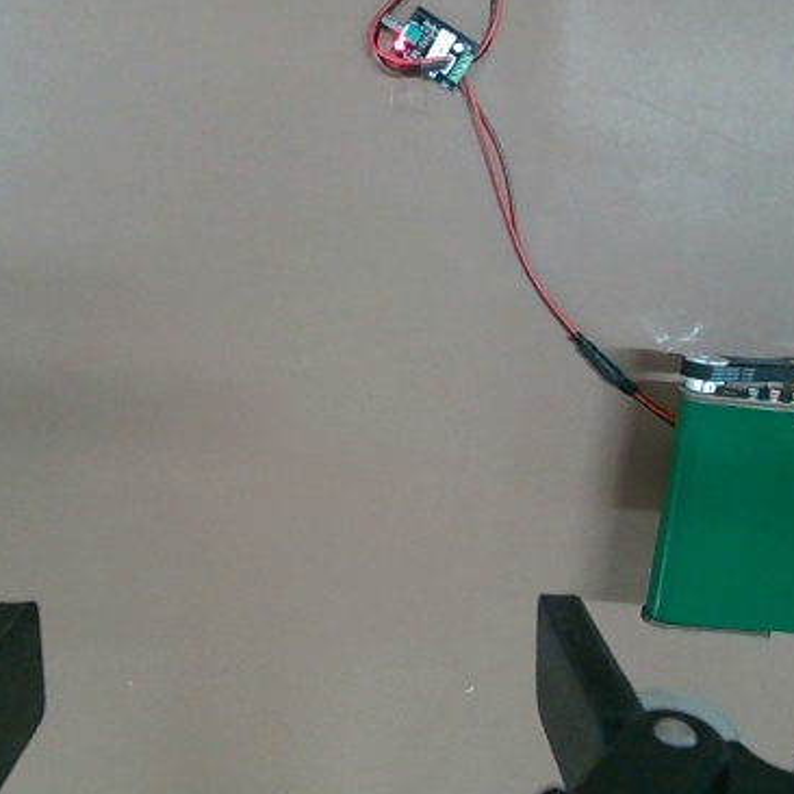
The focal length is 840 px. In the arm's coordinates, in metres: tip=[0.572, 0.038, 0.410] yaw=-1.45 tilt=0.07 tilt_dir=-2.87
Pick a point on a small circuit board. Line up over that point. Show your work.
Small circuit board: at (428, 46)
Spot straight below the gripper: (326, 293)
Gap right in the picture ~ 0.070 m
Gap up in the picture ~ 0.163 m
Picture right, in the arm's axes = (cos(yaw), sin(yaw)) = (cos(-1.45), sin(-1.45)) = (0.121, -0.993)
Picture up, in the arm's axes = (-sin(yaw), cos(yaw)) = (0.993, 0.121)
Move = gap right * picture right + gap up * picture up = 0.070 * (0.121, -0.993) + 0.163 * (0.993, 0.121) = (0.170, -0.050) m
New position = tip + move = (0.572, 0.038) + (0.170, -0.050) = (0.742, -0.012) m
Length of the move = sqrt(0.170**2 + (-0.050)**2) = 0.177 m
Lined up to begin with (within 0.02 m)? 0.177 >= 0.02, so no
